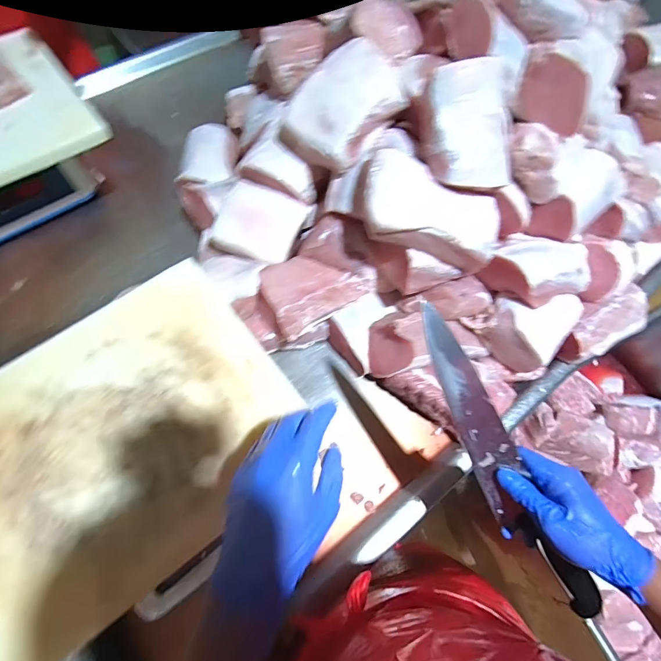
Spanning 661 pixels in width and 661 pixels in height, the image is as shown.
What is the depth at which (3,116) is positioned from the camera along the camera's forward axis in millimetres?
635

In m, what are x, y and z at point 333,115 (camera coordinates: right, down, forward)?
(0.004, -0.308, 0.566)

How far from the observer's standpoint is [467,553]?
119.7 centimetres

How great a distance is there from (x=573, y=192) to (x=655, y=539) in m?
0.748

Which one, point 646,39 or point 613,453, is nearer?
point 613,453

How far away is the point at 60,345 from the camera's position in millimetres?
481

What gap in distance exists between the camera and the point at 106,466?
1.384 ft

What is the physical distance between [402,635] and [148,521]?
10.18 inches

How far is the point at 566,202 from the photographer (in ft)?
1.908

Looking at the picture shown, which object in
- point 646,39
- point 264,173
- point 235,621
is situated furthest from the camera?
point 646,39

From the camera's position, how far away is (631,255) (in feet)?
2.187

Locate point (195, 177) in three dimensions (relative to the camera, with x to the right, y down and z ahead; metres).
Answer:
(-0.260, -0.295, 0.761)

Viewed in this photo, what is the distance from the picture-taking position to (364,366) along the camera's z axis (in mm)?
617

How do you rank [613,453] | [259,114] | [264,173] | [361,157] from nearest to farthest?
[361,157]
[264,173]
[259,114]
[613,453]

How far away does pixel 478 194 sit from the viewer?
555 mm

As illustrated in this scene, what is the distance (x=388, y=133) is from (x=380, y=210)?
0.155 meters

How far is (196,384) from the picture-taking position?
45.9 cm

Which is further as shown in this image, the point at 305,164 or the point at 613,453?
the point at 613,453

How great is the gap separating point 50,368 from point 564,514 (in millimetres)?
568

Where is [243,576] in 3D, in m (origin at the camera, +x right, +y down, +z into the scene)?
(-0.063, 0.177, 0.284)

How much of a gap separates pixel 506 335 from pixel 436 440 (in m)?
0.189

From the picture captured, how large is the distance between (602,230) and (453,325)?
0.309 metres

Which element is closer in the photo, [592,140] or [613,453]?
[592,140]
